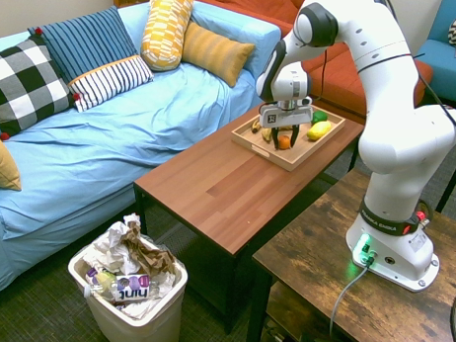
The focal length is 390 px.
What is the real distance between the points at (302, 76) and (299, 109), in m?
0.19
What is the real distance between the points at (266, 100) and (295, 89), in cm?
9.7
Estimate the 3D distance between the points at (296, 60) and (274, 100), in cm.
18.4
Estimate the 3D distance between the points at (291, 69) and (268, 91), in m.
0.12
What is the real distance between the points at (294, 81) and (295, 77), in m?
0.01
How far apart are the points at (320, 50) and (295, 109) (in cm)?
36.4
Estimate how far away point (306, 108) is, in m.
1.43
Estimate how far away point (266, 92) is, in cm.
125.3
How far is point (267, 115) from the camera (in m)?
1.41
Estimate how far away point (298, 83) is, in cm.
125.6
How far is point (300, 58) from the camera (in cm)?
111.9
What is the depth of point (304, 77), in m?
1.26
